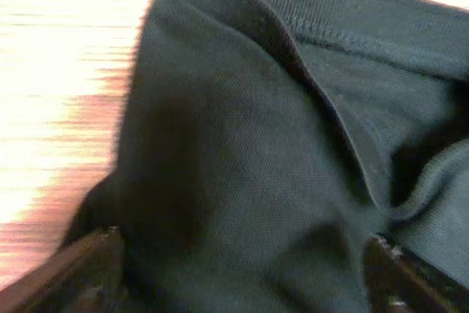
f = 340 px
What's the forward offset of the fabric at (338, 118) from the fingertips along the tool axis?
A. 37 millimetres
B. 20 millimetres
A
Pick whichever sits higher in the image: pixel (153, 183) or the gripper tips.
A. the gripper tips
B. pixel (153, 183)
B
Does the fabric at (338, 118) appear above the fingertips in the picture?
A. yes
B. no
A
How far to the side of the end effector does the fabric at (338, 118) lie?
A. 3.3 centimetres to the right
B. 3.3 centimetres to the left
A
